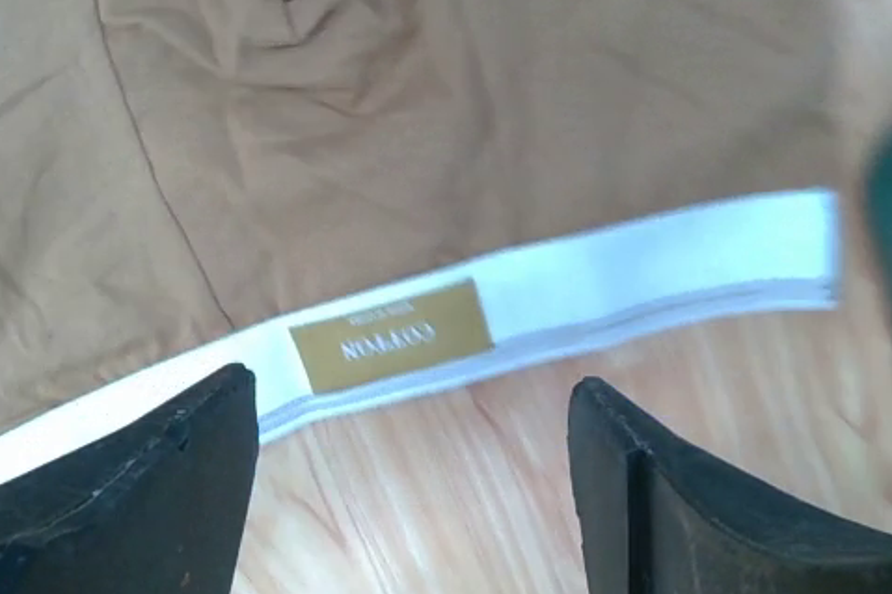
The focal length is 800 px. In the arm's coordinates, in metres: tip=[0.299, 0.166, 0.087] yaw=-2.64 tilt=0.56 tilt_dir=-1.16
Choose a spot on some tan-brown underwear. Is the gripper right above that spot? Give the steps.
Tan-brown underwear: at (103, 99)
Going straight down, the gripper lands at: (409, 266)
Error right in the picture ≈ -0.079 m
Error up in the picture ≈ 0.048 m
Picture right, in the arm's axes = (cos(yaw), sin(yaw)) = (cos(-2.64), sin(-2.64)) = (-0.877, -0.481)
Picture up, in the arm's axes = (-sin(yaw), cos(yaw)) = (0.481, -0.877)
Move = error right · picture right + error up · picture up = -0.079 · (-0.877, -0.481) + 0.048 · (0.481, -0.877) = (0.092, -0.004) m
Target = tip + move = (0.299, 0.166) + (0.092, -0.004) = (0.391, 0.162) m
Length of the move = √(0.092² + (-0.004)²) = 0.092 m
Lined up (within 0.02 m)? 0.092 ≥ 0.02, so no
